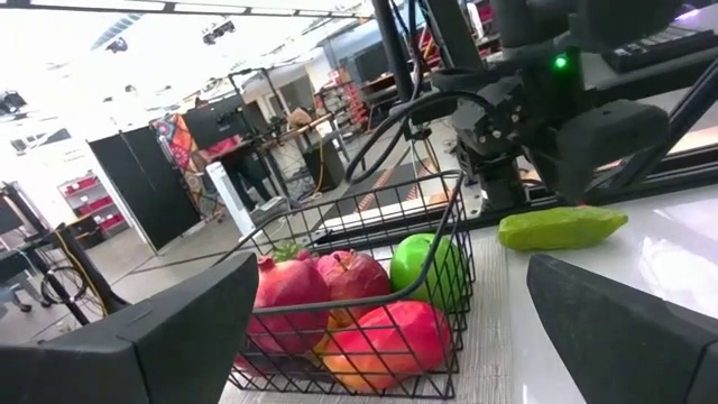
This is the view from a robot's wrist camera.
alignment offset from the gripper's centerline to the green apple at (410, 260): right: 3.7 centimeters, then down: 12.1 centimeters
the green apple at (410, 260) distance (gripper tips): 25.9 centimeters
